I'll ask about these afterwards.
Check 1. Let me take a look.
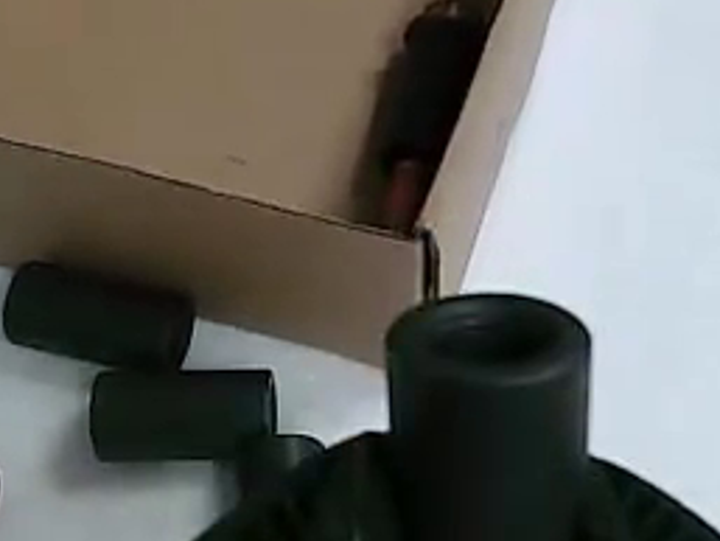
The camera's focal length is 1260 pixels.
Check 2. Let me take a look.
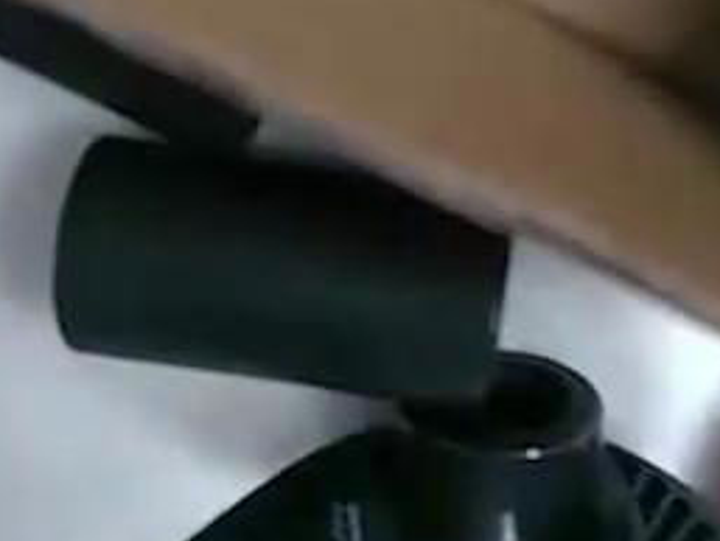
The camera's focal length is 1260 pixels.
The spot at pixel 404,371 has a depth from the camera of nine centimetres.
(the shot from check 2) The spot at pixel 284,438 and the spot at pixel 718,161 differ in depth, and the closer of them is the spot at pixel 718,161.
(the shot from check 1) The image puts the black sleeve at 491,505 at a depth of twelve centimetres.
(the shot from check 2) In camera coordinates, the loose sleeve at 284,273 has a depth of nine centimetres.
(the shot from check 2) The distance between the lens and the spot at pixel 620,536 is ten centimetres.
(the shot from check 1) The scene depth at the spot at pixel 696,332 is twenty-seven centimetres.
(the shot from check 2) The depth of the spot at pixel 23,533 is twelve centimetres.
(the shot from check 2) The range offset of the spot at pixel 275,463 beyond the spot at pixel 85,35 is three centimetres.
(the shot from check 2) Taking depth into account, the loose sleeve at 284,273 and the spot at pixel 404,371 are one centimetre apart.
